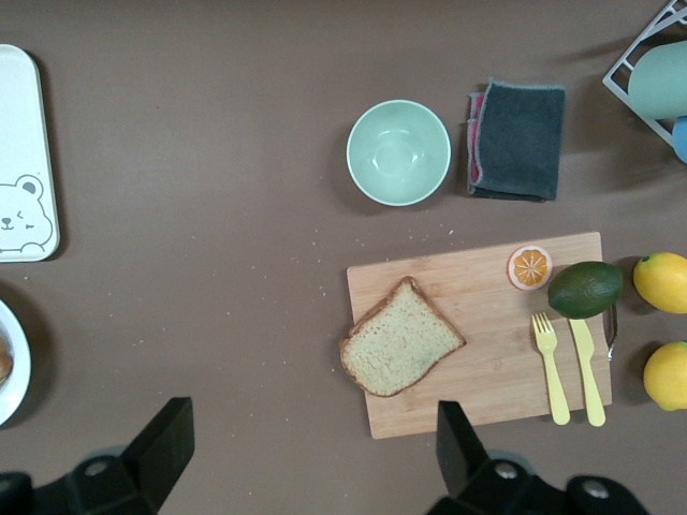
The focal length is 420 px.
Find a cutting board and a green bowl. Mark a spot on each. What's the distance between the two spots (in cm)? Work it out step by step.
Cutting board: pixel (492, 376), depth ~ 55.2 cm
Green bowl: pixel (399, 145), depth ~ 51.3 cm
Gap across the image ~ 32.3 cm
Depth gap = 55.2 - 51.3 = 3.9 cm
Total distance = sqrt(gap across the image**2 + depth gap**2) = sqrt(32.3**2 + 3.9**2) = 32.5 cm
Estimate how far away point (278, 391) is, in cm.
56.9
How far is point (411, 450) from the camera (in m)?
0.579
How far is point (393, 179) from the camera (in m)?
0.519
